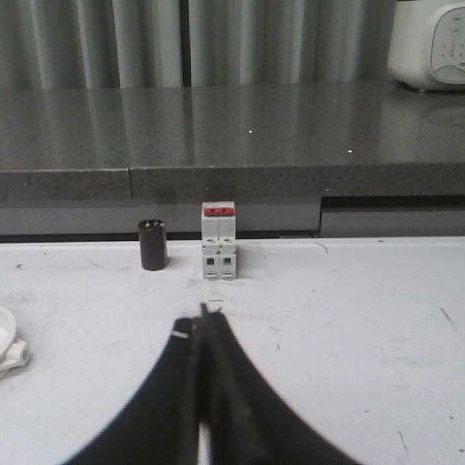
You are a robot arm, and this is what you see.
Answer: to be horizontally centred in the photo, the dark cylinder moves right.
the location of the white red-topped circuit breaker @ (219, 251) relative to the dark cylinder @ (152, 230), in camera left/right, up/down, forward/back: 71mm right, 22mm down and 20mm back
